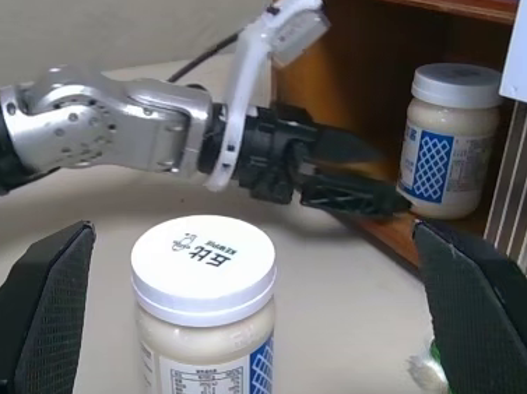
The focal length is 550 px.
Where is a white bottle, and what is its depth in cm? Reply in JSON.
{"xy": [203, 267], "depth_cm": 19.9}
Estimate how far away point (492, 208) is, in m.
0.258
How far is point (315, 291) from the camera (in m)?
0.312
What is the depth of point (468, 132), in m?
0.314
